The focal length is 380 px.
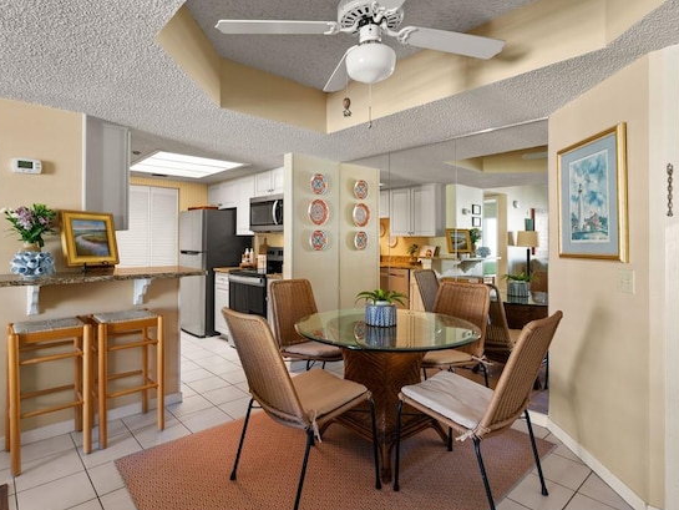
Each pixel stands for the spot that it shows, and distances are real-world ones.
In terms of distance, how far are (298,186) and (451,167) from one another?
1.47 m

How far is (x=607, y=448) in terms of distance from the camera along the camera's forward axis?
6.89 ft

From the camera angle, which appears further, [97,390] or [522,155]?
[522,155]

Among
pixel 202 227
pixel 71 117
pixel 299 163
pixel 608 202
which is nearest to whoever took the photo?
pixel 608 202

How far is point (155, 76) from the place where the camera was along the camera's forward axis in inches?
81.5

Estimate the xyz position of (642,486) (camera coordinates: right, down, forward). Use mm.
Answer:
(1440, 1106, 1864)

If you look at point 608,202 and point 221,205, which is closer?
point 608,202

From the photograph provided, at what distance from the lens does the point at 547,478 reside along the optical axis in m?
2.10

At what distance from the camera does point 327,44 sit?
2421 millimetres

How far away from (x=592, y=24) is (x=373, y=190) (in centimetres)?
264

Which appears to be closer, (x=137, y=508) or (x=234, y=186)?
(x=137, y=508)

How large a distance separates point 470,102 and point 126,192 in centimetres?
258

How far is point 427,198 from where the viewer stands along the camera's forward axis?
12.8 feet

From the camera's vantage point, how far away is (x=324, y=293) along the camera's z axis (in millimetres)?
3970

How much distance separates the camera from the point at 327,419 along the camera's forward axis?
173 cm

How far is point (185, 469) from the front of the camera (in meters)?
2.06

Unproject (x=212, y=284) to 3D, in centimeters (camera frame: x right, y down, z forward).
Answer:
(-173, 40, 502)

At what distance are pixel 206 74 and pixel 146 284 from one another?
4.94ft

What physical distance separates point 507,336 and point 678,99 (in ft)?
6.26

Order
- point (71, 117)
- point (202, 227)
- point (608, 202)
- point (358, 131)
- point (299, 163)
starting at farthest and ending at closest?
point (202, 227)
point (299, 163)
point (358, 131)
point (71, 117)
point (608, 202)

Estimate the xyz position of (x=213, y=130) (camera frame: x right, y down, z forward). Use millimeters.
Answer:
(-1045, -1030, 3071)

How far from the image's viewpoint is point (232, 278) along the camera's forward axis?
4.71 metres

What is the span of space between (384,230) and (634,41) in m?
2.84
